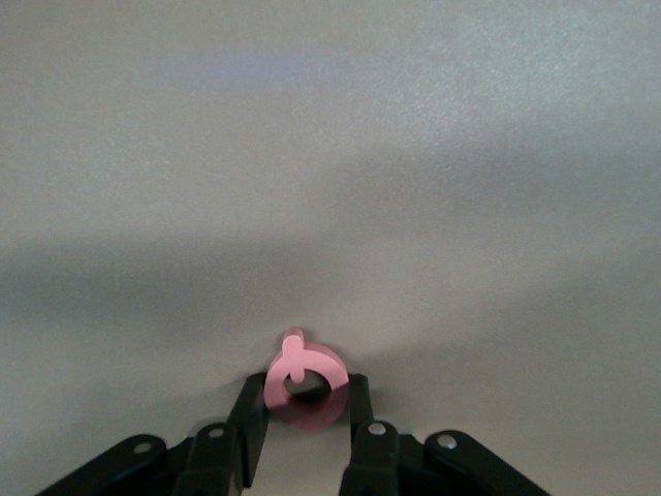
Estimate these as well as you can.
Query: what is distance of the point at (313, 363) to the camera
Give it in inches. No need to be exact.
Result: Maybe 6 in.
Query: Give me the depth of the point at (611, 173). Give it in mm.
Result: About 146 mm.
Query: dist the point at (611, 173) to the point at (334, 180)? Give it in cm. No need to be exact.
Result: That's roughly 10 cm.
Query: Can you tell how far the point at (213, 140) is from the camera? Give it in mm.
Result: Close to 143 mm.
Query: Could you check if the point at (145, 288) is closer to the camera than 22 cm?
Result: yes
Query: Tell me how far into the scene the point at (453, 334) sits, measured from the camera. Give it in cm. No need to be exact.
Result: The point at (453, 334) sits about 16 cm away.
